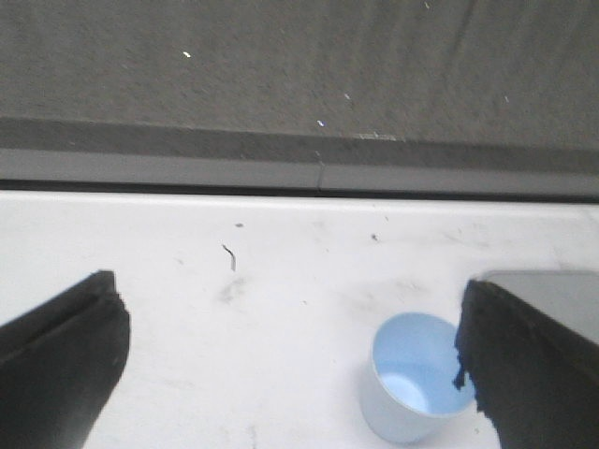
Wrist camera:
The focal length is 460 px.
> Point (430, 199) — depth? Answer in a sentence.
That's 0.554 m.
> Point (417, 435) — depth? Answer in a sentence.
That's 0.326 m.
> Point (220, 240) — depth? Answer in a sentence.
That's 0.473 m.
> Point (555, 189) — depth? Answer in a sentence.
That's 0.556 m.
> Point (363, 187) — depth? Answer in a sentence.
That's 0.531 m.
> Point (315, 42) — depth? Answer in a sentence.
That's 0.616 m.
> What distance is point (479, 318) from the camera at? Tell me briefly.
Looks like 0.093 m.
